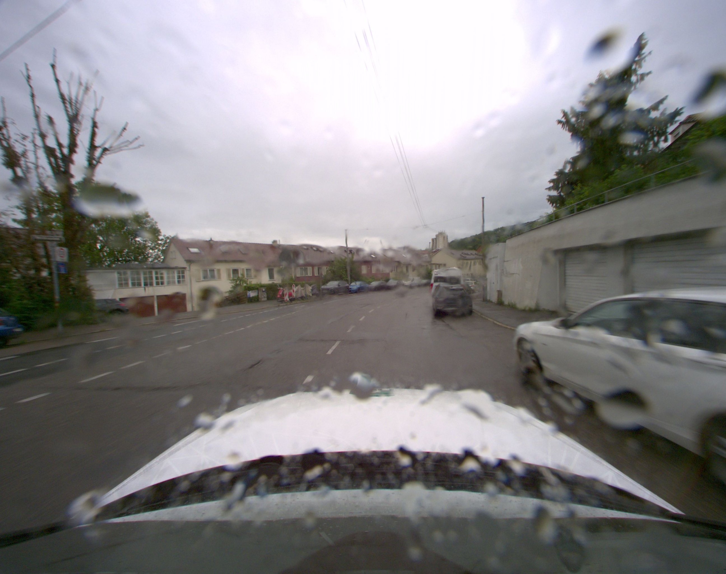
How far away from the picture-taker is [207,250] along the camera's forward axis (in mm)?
34629

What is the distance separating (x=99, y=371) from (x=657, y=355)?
26.3 ft

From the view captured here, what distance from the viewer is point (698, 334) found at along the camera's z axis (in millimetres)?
2348

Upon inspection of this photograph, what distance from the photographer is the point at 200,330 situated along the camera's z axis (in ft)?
31.6

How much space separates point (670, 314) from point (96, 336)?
558 inches

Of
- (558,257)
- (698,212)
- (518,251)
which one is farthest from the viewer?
(518,251)

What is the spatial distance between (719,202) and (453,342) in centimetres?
600

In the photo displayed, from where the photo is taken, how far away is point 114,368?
5.24 metres

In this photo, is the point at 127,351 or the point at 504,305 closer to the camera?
the point at 127,351

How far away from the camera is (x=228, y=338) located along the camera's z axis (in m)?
7.97

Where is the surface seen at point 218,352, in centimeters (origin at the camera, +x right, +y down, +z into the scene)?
(-360, 158, 651)

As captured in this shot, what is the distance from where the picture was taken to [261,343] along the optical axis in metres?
7.42

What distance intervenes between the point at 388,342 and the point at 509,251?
12.8 metres

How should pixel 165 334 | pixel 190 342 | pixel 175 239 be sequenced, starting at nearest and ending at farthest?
pixel 190 342 → pixel 165 334 → pixel 175 239

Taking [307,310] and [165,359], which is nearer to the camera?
[165,359]

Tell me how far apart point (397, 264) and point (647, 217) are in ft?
174

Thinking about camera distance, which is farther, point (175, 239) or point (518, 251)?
point (175, 239)

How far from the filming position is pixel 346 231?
37673mm

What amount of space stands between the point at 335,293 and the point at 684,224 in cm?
2534

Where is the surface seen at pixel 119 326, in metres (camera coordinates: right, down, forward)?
(-10.97, 1.81, 11.97)

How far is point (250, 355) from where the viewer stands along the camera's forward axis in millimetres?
6107

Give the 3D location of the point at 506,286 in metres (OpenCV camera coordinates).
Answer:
(8.52, 0.09, 16.75)

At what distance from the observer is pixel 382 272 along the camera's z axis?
56.4 m
